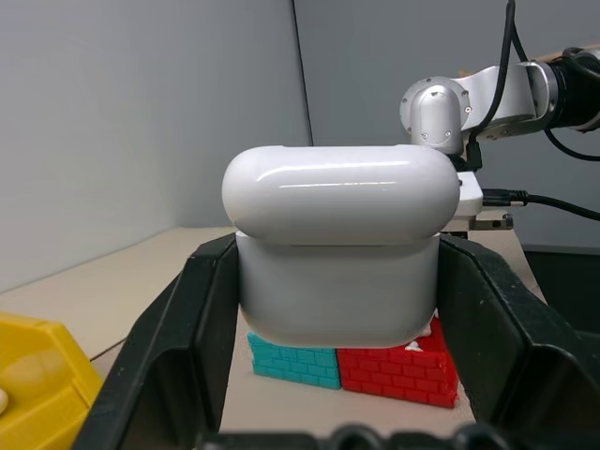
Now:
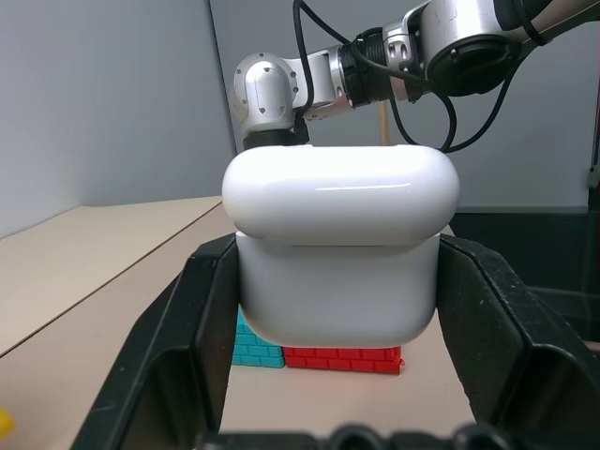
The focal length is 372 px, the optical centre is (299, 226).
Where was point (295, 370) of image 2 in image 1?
[351, 394]
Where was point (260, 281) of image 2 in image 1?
moved
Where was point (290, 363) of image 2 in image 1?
[346, 386]
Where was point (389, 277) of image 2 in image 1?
moved
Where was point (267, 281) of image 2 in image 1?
moved
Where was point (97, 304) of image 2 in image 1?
hidden
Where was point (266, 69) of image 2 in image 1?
moved
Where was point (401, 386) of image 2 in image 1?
[454, 421]
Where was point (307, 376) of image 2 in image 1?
[361, 400]
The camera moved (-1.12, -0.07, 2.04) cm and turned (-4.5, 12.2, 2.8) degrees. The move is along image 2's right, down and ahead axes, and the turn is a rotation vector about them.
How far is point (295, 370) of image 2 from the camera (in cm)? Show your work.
Match in image 1: (351, 394)
Lens distortion: small
Corrected for the turn = (351, 394) rotated by (4.5, -12.2, -2.8) degrees = (278, 358)
Disparity in x = 278 - 295 = -17 px
Pixels from centre = 278 - 299 = -21 px
Depth = (focal length · move right - pixels from centre · move ahead) / disparity = (372 · (-1.12) - (-21) · 2.04) / (-17) = (-416.64 - (-42.84)) / (-17) = -373.8 / (-17) = 22.0 cm
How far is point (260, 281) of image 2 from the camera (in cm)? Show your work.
Match in image 1: it moved, so can't triangulate
Depth by eye ≈ 9.1 cm
